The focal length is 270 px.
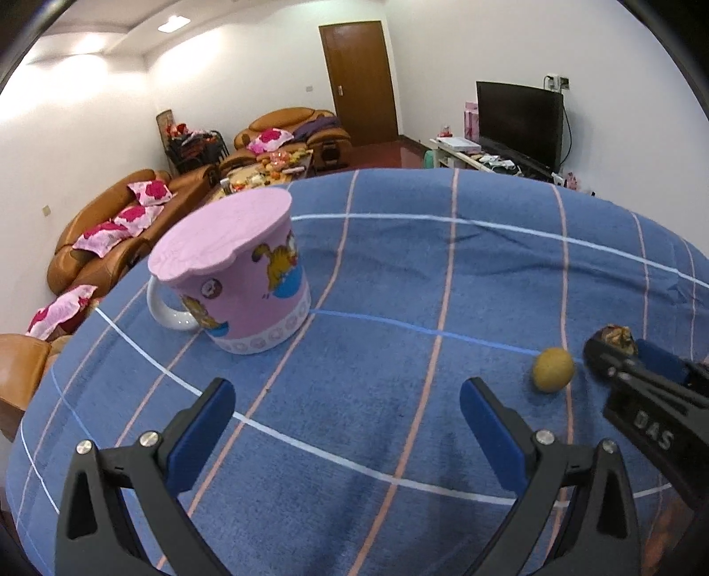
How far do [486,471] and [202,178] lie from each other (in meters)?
3.251

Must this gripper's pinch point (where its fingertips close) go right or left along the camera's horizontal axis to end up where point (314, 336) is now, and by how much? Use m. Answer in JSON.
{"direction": "left", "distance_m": 0.021}

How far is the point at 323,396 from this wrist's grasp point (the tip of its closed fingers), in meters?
0.024

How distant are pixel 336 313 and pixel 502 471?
0.145 m

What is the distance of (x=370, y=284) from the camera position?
200 millimetres

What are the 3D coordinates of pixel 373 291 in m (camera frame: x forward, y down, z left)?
(0.196, -0.008, -0.020)

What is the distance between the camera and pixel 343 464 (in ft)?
0.371

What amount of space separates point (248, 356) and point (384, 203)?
15.7 centimetres

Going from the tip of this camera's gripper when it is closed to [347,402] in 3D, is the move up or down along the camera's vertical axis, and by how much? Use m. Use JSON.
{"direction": "down", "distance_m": 0.018}

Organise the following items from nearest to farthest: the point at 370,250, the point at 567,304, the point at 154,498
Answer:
the point at 154,498
the point at 567,304
the point at 370,250

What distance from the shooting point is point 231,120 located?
3012 millimetres

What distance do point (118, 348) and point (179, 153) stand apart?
12.803 feet

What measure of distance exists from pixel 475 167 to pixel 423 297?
5.322 ft

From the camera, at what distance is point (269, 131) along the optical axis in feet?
9.001

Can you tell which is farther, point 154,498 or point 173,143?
point 173,143

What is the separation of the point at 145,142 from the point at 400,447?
4449 millimetres

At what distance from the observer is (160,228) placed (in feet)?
5.600

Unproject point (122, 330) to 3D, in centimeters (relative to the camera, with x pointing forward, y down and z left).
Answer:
(18.5, 2.5, 20.5)

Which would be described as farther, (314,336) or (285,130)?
(285,130)

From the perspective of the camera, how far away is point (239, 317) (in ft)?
0.490

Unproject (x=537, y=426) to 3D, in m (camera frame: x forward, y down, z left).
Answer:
(0.106, 0.065, -0.100)

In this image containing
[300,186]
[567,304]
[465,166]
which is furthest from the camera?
[465,166]

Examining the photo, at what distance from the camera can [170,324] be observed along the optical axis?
0.181 metres

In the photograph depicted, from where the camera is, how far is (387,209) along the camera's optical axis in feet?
0.685

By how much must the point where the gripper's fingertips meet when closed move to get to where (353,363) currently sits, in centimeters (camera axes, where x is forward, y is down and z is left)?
(2.5, 0.1, -0.4)

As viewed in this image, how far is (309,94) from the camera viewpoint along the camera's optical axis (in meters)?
2.985

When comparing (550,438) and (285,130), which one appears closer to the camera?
(550,438)
